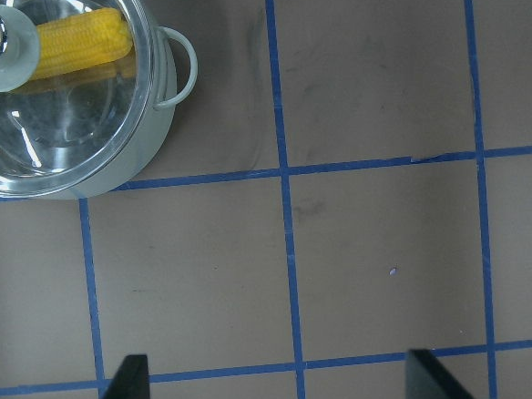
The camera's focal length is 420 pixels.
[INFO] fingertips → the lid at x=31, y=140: 0.396 m
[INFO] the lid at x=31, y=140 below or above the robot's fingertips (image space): above
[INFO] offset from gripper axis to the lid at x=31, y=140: 0.238 m to the left and 0.100 m up
